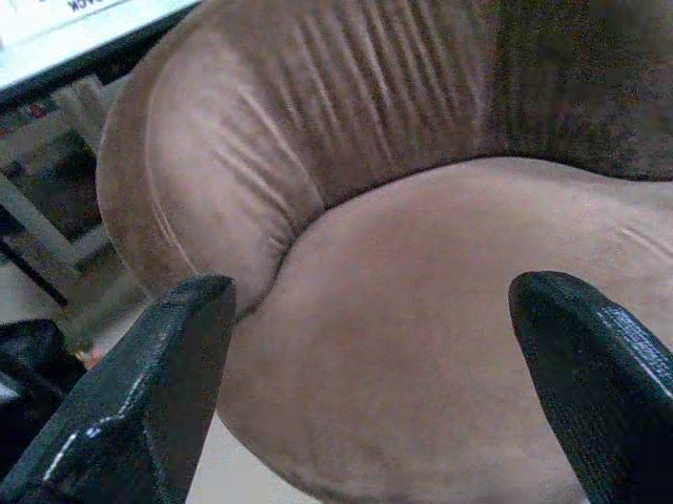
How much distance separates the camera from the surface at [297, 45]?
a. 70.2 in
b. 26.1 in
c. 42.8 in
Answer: b. 26.1 in
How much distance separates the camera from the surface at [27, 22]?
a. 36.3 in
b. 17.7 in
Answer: a. 36.3 in
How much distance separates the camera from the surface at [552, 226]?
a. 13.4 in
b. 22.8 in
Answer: b. 22.8 in
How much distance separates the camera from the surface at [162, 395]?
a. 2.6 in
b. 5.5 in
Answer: a. 2.6 in
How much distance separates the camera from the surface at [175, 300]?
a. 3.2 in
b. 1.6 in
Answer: a. 3.2 in
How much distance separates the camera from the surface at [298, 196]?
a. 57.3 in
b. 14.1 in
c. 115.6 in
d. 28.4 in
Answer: d. 28.4 in
